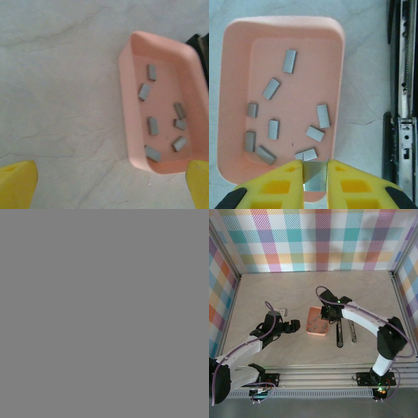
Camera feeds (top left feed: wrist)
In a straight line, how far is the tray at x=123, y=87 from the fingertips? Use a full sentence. From the fingertips, the distance to the tray at x=123, y=87 comes to 0.149m.
